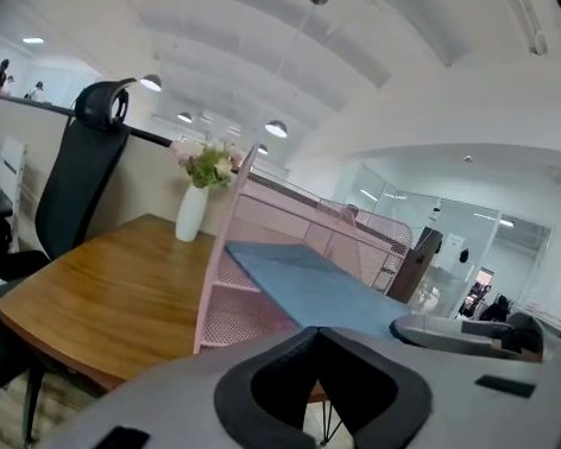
What's the camera's distance to the spot at pixel x=365, y=117? (in cm)
276 centimetres
Is it the spot at pixel x=455, y=229 or the spot at pixel x=333, y=143 that's closer to the camera?
the spot at pixel x=455, y=229
camera to the spot at pixel x=453, y=112 longer than camera to the spot at pixel x=390, y=82?
no
Is the spot at pixel x=183, y=101 nearer to the point the photo was taken from than the spot at pixel x=205, y=242?
no
